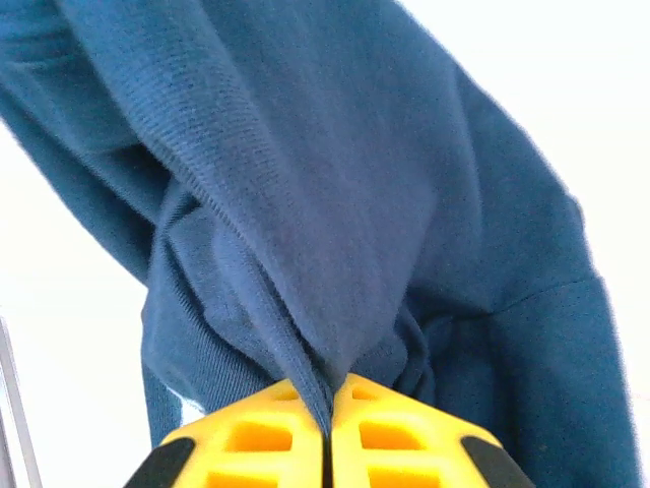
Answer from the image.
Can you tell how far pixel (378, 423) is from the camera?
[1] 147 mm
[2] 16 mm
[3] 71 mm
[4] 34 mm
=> [3]
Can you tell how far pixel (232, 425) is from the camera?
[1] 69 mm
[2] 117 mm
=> [1]
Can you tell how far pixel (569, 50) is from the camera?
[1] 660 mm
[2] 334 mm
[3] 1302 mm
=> [2]
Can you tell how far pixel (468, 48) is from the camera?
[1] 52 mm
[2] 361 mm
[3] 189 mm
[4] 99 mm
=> [2]
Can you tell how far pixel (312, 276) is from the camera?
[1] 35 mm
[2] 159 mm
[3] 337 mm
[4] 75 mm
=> [4]
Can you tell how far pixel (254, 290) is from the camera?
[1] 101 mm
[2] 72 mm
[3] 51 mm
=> [2]
